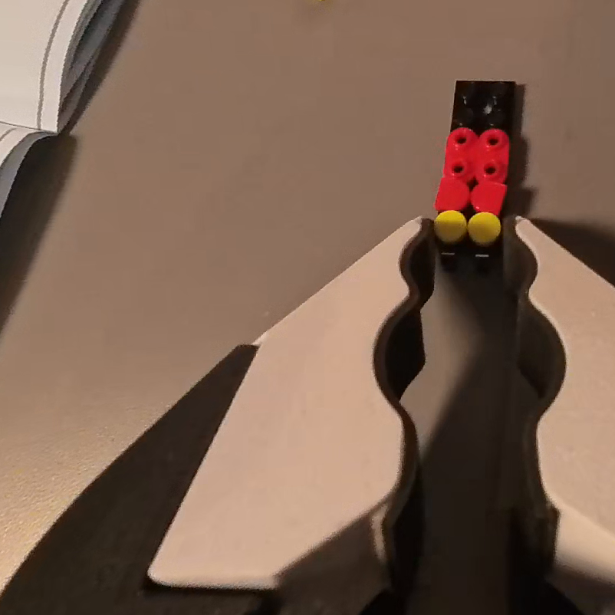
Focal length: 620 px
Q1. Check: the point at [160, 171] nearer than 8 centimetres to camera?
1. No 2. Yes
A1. 1

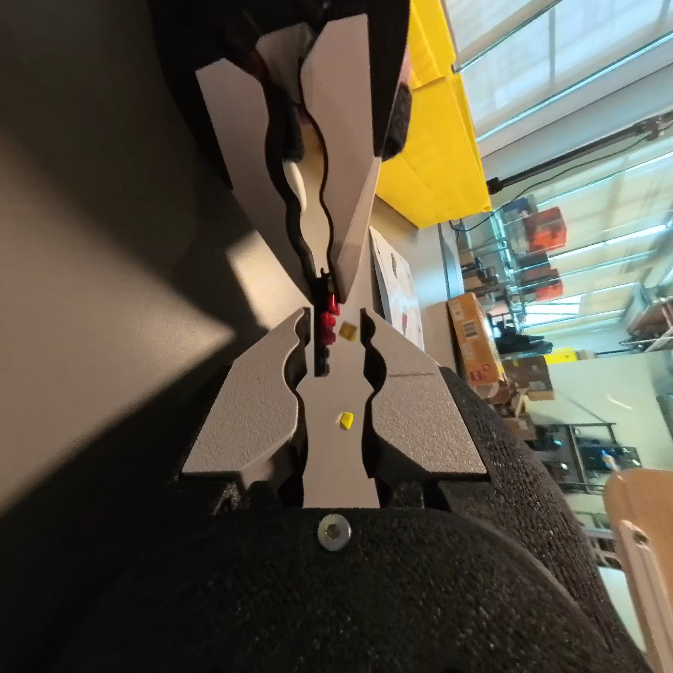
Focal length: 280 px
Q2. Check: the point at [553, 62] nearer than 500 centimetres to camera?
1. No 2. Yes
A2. 2

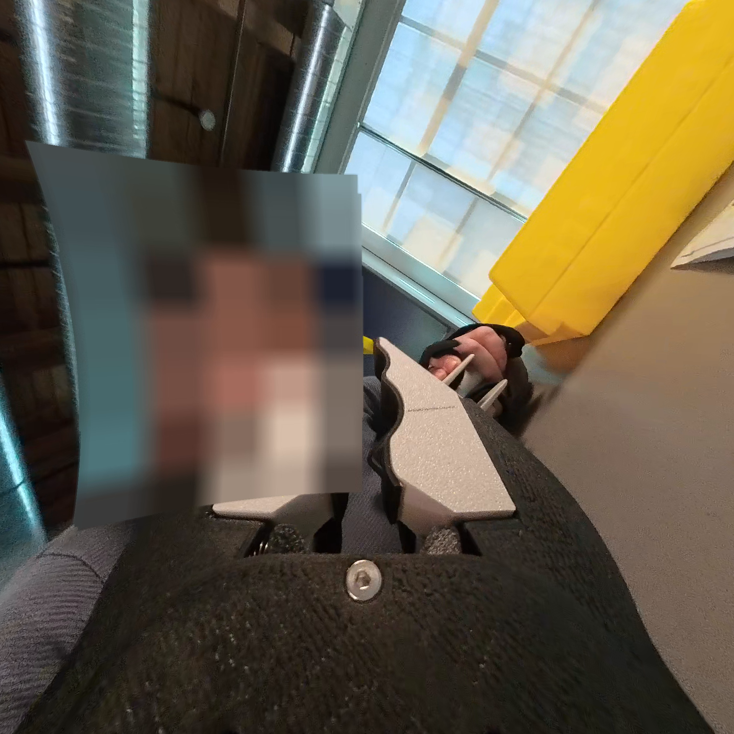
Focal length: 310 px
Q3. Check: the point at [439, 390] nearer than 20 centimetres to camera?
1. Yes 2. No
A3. 1

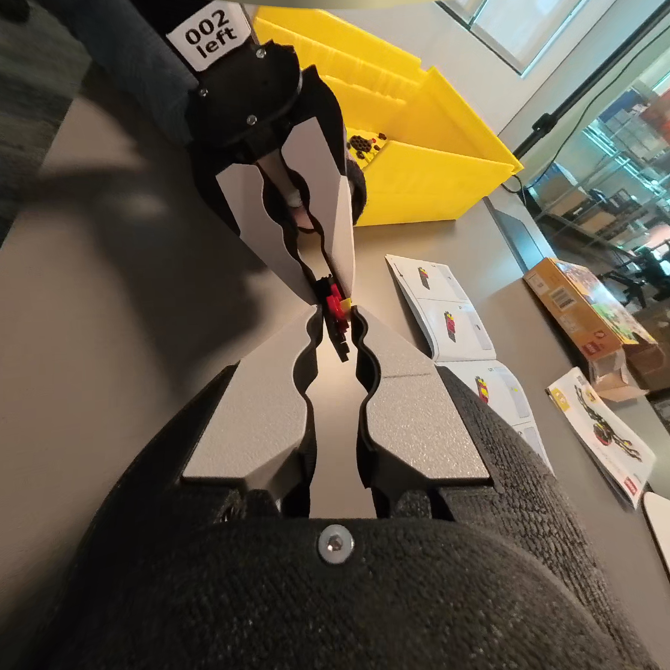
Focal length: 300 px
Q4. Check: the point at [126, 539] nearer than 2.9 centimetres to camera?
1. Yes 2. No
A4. 2

